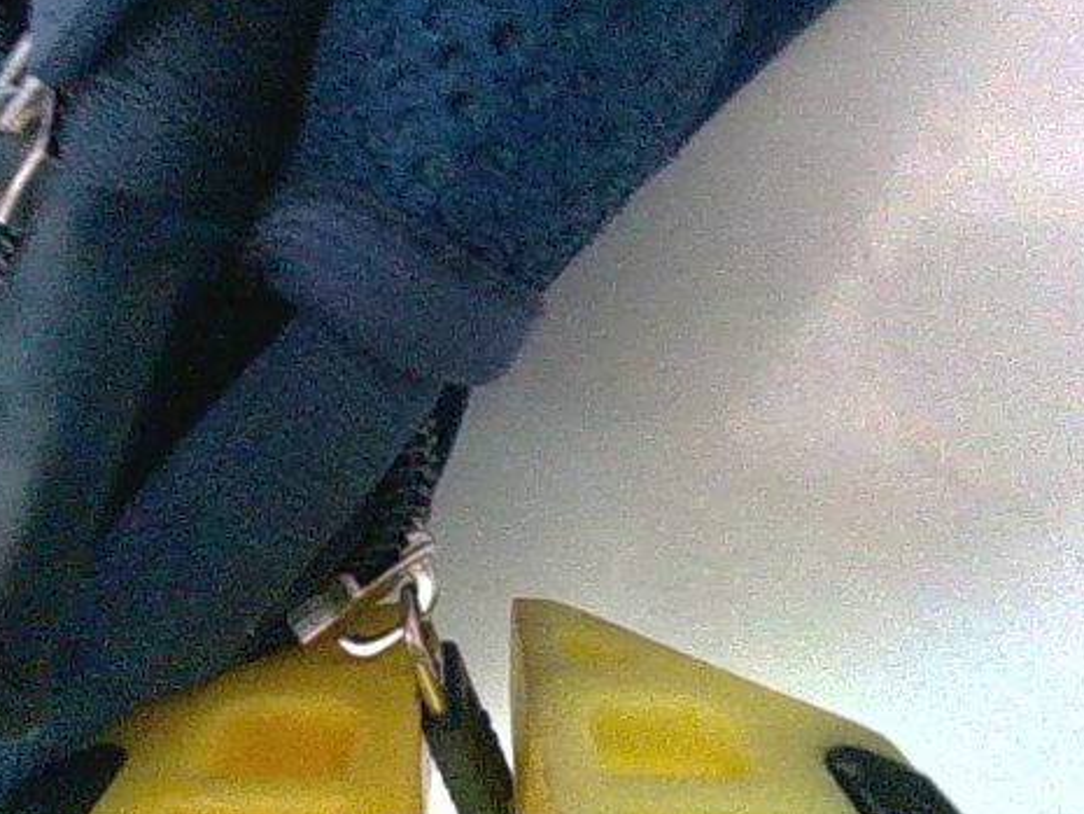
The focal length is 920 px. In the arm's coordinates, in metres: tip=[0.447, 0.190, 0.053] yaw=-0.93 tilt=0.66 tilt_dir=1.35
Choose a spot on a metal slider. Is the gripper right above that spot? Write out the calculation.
Metal slider: pixel (385, 579)
Going straight down, the gripper lands at: (594, 570)
Offset right in the image ≈ 0.001 m
Offset up in the image ≈ 0.012 m
Image right, in the arm's axes = (cos(yaw), sin(yaw)) = (cos(-0.93), sin(-0.93)) = (0.598, -0.802)
Image up, in the arm's axes = (-sin(yaw), cos(yaw)) = (0.802, 0.598)
Move = offset right * image right + offset up * image up = 0.001 * (0.598, -0.802) + 0.012 * (0.802, 0.598) = (0.010, 0.006) m
Goal = tip + move = (0.447, 0.190) + (0.010, 0.006) = (0.457, 0.196) m
Length of the move = sqrt(0.010^2 + 0.006^2) = 0.012 m
Lined up (within 0.02 m)? 0.012 < 0.02, so yes
